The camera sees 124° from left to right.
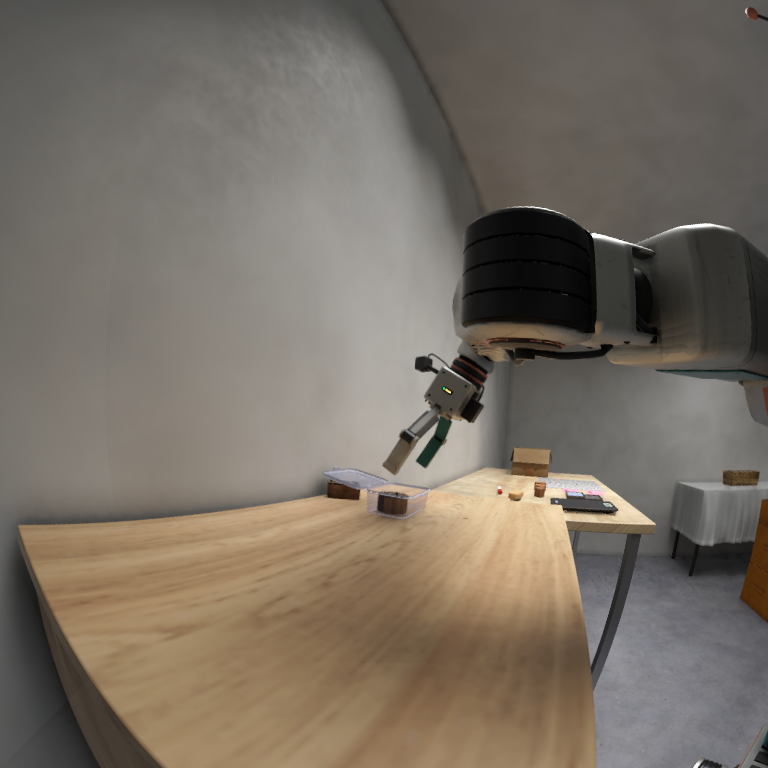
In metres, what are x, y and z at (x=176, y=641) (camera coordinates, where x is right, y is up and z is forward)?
(-0.122, -0.151, 0.144)

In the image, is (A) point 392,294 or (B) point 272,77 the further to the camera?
(A) point 392,294

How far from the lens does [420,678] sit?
0.152m

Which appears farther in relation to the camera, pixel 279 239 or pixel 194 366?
pixel 279 239

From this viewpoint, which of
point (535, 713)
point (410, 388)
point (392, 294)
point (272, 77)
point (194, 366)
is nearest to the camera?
point (535, 713)

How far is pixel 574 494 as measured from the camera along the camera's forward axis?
1176 millimetres

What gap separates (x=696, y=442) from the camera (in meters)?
2.481

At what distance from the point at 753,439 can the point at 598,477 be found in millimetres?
1853

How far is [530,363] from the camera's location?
132.89 inches

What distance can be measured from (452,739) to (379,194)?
0.993 m

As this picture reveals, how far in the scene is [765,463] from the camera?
6.667 ft

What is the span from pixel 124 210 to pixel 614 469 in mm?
3712

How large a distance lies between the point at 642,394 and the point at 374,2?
141.51 inches

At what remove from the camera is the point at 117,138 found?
259 millimetres

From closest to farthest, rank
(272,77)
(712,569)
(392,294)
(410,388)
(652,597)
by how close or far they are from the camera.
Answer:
(272,77) < (392,294) < (410,388) < (652,597) < (712,569)

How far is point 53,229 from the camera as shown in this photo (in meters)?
0.222

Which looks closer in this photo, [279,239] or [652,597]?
[279,239]

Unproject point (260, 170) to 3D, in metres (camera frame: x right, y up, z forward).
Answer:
(-0.199, 0.344, 0.477)

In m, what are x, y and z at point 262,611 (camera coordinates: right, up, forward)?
(-0.087, -0.162, 0.207)

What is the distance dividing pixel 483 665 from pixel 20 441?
0.427 metres

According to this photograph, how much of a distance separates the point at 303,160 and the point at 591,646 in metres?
2.294

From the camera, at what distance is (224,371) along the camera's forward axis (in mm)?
459

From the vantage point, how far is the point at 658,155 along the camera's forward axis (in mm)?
1218
